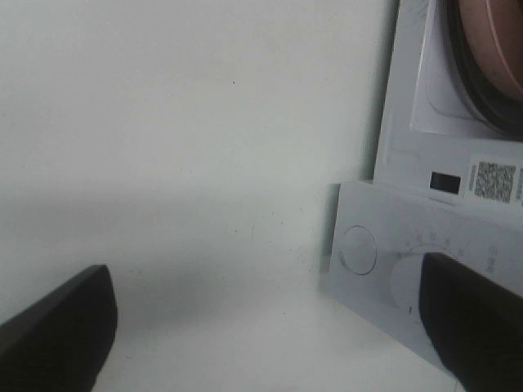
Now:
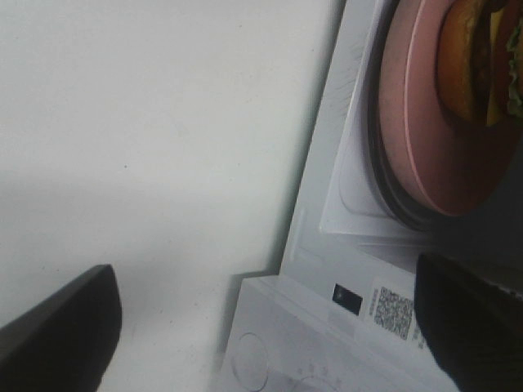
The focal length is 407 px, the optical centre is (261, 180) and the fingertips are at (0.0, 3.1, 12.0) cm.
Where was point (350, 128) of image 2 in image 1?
[431, 29]
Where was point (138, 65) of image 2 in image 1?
out of view
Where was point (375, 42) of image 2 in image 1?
out of view
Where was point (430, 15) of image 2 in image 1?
out of view
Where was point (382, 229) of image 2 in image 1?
[472, 129]
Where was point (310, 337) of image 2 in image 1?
[414, 212]
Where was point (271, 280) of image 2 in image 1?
[367, 182]
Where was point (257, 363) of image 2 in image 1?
[364, 248]
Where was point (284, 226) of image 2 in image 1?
[373, 139]
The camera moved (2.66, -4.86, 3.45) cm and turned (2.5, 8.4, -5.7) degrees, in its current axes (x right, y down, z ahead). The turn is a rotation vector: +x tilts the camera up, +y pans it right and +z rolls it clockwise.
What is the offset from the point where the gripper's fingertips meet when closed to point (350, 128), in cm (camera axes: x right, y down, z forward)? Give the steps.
Match in image 1: (431, 29)
Lens distortion: small
Without the rotation = (431, 29) rotated by (-2.5, -8.4, 5.7) degrees = (375, 69)
Parallax in y = 69 - 128 = -59 px
Pixels from centre = 69 - 180 = -111 px
Depth = (focal length * move down - pixels from centre * move ahead) / parallax = (407 * (-4.86) - (-111) * 3.45) / (-59) = (-1978.02 - (-382.95)) / (-59) = -1595.07 / (-59) = 27.0 cm
Right of the camera = (x - centre x) * depth / focal length = (350 - 261) * 27.0 / 407 = 5.9 cm
Down from the camera = (y - centre y) * depth / focal length = (128 - 180) * 27.0 / 407 = -3.4 cm
From the fingertips = (right, down, depth) - fingertips = (5.9, -3.4, 27.0) - (0.0, 3.1, 12.0) = (5.9, -6.5, 15.0) cm
Between the fingers? no
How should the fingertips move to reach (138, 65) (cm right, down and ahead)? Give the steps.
Match in image 1: out of view, so can't triangulate
Depth ≈ 23.3 cm
Right of the camera = (x - centre x) * depth / focal length = (138 - 261) * 23.3 / 407 = -7.0 cm
Down from the camera = (y - centre y) * depth / focal length = (65 - 180) * 23.3 / 407 = -6.6 cm
From the fingertips = (right, down, depth) - fingertips = (-7.0, -6.6, 23.3) - (0.0, 3.1, 12.0) = (-7.0, -9.7, 11.3) cm
Between the fingers? no
